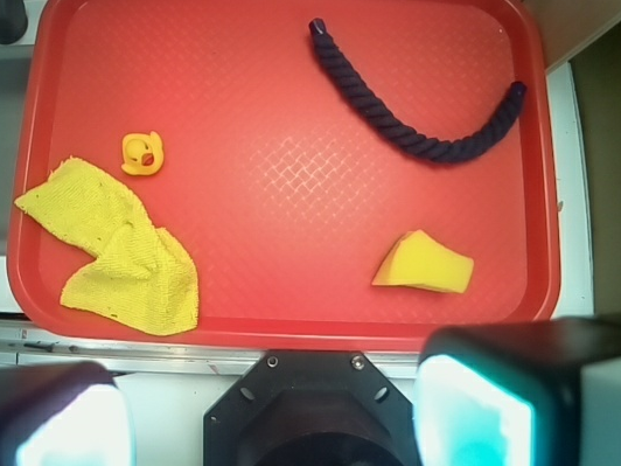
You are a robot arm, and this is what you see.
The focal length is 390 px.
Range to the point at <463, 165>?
roughly 30.8 centimetres
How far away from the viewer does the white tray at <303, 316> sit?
no white tray in this image
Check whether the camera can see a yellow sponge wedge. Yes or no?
yes
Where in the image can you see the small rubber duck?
<142, 153>
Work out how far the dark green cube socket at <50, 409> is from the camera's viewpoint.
no dark green cube socket in this image
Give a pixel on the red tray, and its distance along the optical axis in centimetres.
<272, 334>, 27.3 centimetres
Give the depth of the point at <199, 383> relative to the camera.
roughly 27.7 centimetres
